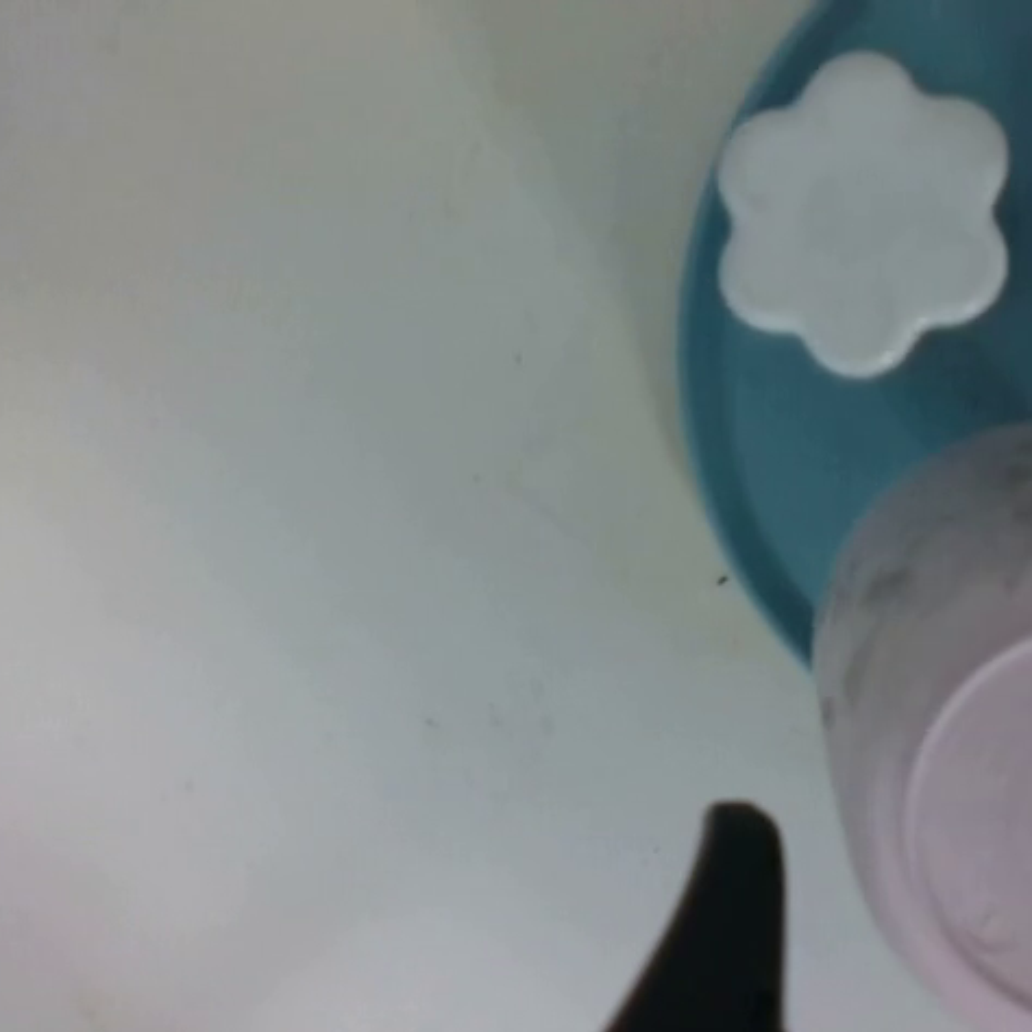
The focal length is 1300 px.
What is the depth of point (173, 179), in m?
0.315
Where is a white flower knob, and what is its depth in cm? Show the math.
Location: (858, 190)
Edges: (863, 53), (863, 377)
Apparent size = 377 - 53 = 324 px
Real size ~ 3.5 cm
Distance = focal length * real size / apparent size = 1300 * 3.5 / 324 = 14.0 cm
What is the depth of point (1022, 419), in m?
0.276
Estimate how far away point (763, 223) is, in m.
0.147
